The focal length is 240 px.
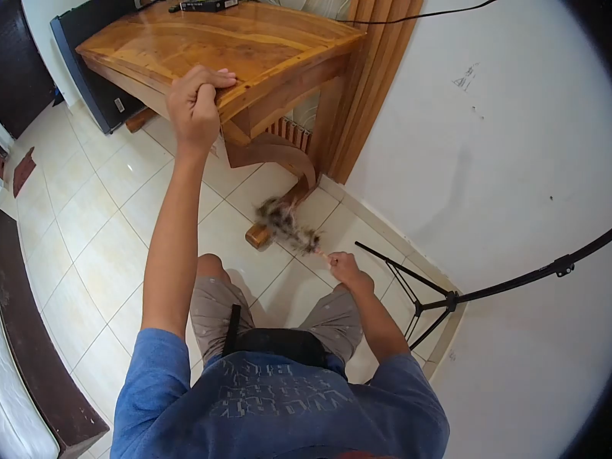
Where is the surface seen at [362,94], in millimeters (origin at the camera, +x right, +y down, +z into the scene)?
(173, -387, 587)

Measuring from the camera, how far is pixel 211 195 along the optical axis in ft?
3.235

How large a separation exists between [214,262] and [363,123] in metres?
0.638

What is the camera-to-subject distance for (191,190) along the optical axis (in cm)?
27.5

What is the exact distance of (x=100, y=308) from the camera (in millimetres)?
699

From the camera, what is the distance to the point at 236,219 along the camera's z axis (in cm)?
96.0

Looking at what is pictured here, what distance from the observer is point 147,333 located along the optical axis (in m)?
0.232

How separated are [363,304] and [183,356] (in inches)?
16.30

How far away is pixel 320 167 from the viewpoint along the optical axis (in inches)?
37.12

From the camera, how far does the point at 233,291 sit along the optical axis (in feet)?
2.141

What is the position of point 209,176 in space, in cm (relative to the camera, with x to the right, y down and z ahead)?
(-43.8, -24.7, 99.8)

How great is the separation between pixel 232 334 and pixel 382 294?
0.679 metres

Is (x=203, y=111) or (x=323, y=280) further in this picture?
(x=323, y=280)

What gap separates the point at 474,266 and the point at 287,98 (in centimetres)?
92.7

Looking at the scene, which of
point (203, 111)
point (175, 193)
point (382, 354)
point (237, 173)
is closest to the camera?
point (203, 111)

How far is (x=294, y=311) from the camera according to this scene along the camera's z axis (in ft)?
2.847

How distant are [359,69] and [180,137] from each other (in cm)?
52.3

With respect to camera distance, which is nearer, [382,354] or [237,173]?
[382,354]

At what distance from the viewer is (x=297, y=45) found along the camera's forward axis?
1.040 feet

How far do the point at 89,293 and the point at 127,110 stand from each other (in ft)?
3.745

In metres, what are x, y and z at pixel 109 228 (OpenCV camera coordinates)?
(-0.928, -0.003, 0.830)

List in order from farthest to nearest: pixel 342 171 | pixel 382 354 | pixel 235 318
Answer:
pixel 342 171
pixel 235 318
pixel 382 354

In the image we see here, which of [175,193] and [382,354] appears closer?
[175,193]
